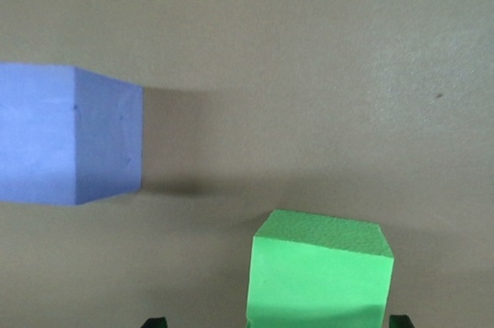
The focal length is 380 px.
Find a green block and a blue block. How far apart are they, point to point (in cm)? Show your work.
Green block: at (319, 267), depth: about 14.3 cm
Blue block: at (68, 123), depth: about 15.7 cm
Difference across the image: about 12.1 cm
Depth difference = 15.7 - 14.3 = 1.4 cm
Straight-line distance = sqrt(difference across the image^2 + depth difference^2) = sqrt(12.1^2 + 1.4^2) = 12.2 cm
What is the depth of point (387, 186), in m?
0.207
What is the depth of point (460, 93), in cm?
19.8
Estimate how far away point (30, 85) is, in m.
0.153
